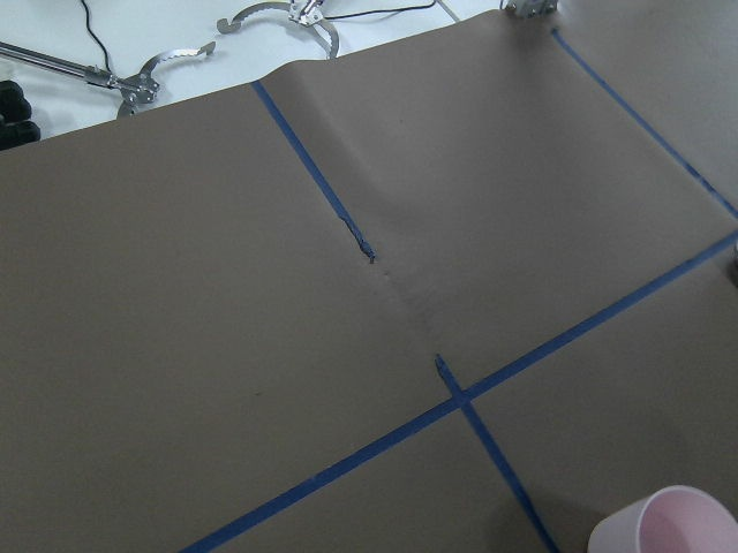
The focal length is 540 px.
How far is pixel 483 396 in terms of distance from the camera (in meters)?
0.45

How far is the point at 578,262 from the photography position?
527mm

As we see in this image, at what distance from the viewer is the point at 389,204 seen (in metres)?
0.53

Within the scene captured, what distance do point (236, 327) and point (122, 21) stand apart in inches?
22.04

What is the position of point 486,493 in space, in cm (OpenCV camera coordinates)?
(8.8, 16.3, 40.7)

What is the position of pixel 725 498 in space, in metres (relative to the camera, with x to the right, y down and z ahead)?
(0.289, 0.178, 0.432)

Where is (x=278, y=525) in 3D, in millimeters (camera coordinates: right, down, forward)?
(-64, 173, 375)

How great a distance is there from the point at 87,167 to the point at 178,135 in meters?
0.09

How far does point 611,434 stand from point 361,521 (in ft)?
0.72

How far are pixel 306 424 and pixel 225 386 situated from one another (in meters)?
0.07

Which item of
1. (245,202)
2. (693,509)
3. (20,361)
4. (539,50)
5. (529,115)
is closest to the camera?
(693,509)

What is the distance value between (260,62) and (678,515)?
2.290 ft

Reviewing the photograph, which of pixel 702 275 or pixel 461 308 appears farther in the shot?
pixel 702 275

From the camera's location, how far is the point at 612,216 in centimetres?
56.3

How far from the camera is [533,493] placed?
41.2cm

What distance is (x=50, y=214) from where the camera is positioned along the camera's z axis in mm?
470

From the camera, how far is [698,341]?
50.1cm

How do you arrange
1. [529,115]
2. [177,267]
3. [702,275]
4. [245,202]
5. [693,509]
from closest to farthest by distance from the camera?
1. [693,509]
2. [177,267]
3. [245,202]
4. [702,275]
5. [529,115]

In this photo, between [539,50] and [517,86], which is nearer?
[517,86]

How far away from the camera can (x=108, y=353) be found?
1.371 feet

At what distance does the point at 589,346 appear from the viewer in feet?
1.58

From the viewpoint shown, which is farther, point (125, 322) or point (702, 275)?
point (702, 275)

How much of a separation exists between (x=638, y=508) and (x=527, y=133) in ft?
1.33
